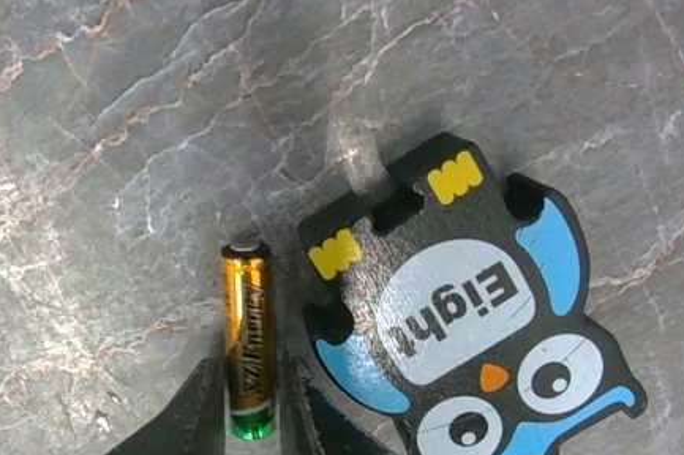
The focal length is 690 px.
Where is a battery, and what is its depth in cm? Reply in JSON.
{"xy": [247, 274], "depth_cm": 13.6}
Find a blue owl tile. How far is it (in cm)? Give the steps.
Location: (457, 338)
Edges: (338, 385), (585, 248)
Apparent size = sqrt((585 - 338)^2 + (385 - 248)^2) = 282 px
Actual size: about 5.2 cm
Depth = focal length * actual size / apparent size = 690 * 5.2 / 282 = 12.7 cm
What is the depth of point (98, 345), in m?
0.150
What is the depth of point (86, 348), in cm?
15.0
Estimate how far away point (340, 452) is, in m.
0.092
